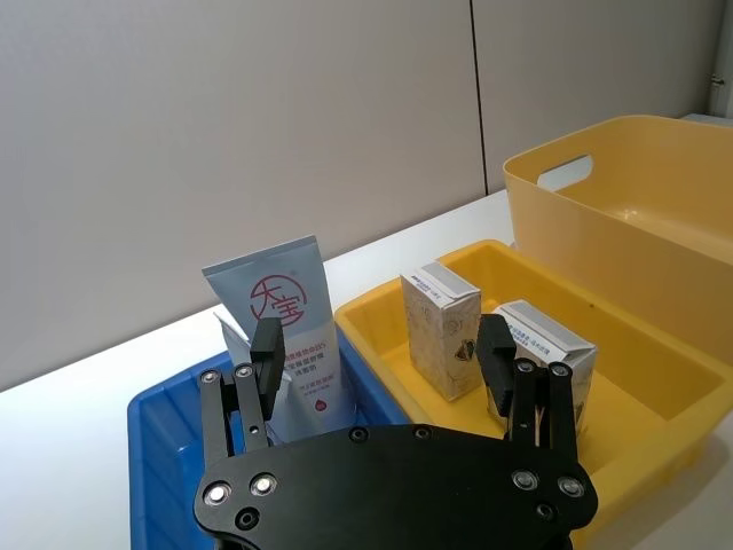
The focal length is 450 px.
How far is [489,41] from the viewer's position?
561 mm

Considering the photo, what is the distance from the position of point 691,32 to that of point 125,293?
887 mm

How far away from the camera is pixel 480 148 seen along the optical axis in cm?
63.5

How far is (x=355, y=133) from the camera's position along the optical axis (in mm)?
544

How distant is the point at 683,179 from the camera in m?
0.47

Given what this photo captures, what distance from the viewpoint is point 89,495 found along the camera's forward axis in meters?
0.37

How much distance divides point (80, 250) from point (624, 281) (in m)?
0.52

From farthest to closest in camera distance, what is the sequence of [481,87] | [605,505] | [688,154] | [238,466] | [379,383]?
[481,87], [688,154], [379,383], [605,505], [238,466]

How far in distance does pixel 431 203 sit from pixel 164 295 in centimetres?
37.2

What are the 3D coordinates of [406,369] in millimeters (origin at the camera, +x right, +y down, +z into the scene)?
(37, 85, 411)

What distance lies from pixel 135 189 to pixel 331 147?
0.22 m

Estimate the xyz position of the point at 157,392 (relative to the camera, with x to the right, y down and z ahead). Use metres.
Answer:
(-0.169, 0.094, 0.363)

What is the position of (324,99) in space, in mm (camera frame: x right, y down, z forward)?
(-46, -201, 508)

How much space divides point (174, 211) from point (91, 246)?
0.302 ft

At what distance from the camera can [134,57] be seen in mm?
413

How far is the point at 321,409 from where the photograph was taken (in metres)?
0.30

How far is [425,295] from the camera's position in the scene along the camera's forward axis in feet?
1.09

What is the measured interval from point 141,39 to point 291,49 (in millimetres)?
143

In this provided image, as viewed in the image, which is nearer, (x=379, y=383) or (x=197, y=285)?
(x=379, y=383)

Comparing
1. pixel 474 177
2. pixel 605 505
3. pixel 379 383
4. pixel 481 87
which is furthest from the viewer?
pixel 474 177

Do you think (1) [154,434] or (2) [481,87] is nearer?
(1) [154,434]

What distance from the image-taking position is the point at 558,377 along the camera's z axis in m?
0.15

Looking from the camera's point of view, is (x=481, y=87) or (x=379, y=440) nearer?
(x=379, y=440)
